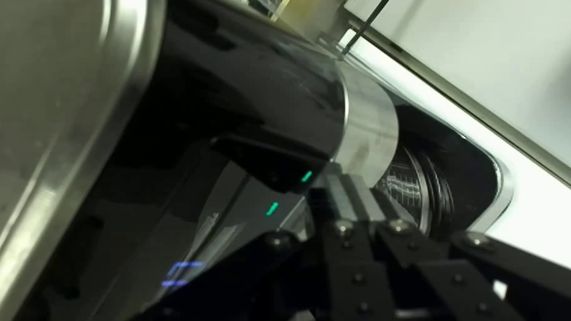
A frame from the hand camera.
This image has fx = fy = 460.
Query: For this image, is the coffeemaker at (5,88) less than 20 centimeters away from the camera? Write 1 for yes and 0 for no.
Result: 1
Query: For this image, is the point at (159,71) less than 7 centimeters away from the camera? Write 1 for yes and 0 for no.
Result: 0
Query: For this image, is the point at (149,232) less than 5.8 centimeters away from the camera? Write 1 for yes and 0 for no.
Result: 0
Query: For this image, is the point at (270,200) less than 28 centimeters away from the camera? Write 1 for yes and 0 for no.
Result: 1
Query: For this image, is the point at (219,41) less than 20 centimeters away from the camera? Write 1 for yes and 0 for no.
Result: 1
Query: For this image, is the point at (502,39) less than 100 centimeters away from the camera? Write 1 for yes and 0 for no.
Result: 1
